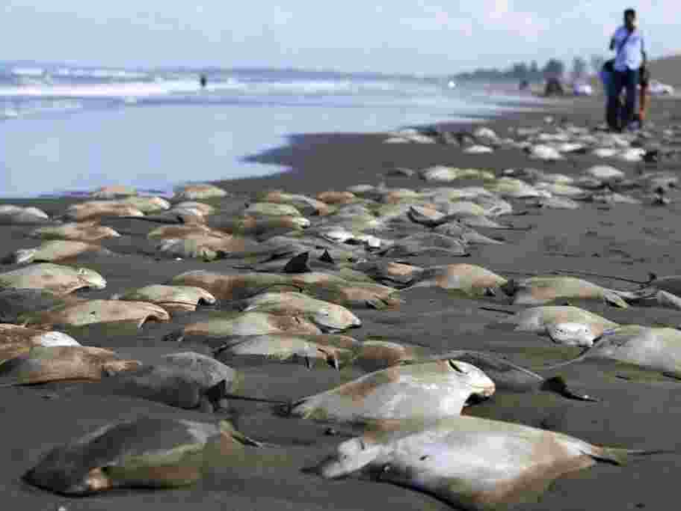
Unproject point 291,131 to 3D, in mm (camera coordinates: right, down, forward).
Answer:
(-882, -2253, 19687)

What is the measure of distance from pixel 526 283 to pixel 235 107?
24448 mm

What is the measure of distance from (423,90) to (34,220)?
57.2 meters

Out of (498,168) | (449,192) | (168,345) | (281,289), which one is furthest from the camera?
(498,168)

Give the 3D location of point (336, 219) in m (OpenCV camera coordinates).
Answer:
(-0.03, -0.24, 7.38)

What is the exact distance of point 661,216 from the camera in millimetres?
8657

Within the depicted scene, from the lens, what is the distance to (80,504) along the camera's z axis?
2379mm

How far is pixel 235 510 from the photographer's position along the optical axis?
7.91ft

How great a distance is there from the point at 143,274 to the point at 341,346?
2088 millimetres

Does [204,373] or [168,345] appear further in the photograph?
[168,345]

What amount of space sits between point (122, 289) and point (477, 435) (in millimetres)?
2927

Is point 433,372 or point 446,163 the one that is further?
point 446,163

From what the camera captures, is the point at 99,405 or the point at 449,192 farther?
the point at 449,192

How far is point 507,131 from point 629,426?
1896 cm

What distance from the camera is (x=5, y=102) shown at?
25.4 m

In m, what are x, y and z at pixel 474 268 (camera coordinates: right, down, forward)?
(0.66, 0.06, 5.35)

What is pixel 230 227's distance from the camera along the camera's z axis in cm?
712

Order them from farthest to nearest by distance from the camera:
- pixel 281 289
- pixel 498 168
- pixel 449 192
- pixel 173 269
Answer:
pixel 498 168 > pixel 449 192 > pixel 173 269 > pixel 281 289

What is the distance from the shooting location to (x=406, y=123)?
78.9ft

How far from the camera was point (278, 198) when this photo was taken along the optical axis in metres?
8.67

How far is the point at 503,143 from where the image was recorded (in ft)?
55.5

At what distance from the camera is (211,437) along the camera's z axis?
8.96ft

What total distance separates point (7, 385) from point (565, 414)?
5.59ft
